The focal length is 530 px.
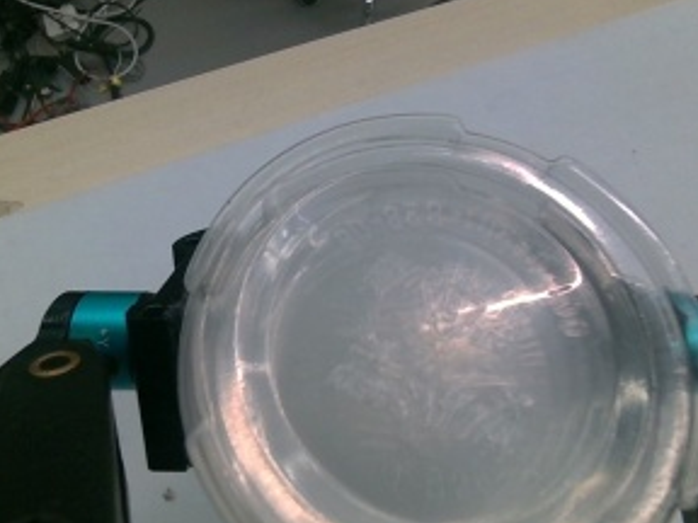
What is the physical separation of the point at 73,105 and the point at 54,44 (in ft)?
0.535

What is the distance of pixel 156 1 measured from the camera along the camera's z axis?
1.234m

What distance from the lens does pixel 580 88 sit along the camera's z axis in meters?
0.319

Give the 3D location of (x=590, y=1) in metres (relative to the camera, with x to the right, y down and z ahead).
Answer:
(0.175, -0.190, 0.385)

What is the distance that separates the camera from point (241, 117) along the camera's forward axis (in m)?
0.316

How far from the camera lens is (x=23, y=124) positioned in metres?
1.057

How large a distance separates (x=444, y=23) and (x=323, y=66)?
9.5cm

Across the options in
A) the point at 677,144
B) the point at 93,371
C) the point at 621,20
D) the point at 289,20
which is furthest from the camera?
the point at 289,20

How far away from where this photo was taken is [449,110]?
0.993 feet

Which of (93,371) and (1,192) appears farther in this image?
(1,192)

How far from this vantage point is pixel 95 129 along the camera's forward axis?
0.306 meters

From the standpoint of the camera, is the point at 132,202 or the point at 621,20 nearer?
the point at 132,202

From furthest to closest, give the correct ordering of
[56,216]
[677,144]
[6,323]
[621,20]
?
1. [621,20]
2. [677,144]
3. [56,216]
4. [6,323]

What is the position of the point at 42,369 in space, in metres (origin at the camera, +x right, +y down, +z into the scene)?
(-0.040, 0.014, 0.068)

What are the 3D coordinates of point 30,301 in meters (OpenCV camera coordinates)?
(-0.146, 0.018, 0.235)

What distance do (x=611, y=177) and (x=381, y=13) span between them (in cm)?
109.5

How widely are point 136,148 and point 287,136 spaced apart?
0.299 feet

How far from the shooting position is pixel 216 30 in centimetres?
121.1

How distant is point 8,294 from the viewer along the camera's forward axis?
0.776ft

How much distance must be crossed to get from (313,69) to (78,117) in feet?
0.483

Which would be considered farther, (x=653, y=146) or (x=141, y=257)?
(x=653, y=146)

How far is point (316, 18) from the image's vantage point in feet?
4.095

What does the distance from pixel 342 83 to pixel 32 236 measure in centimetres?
19.9
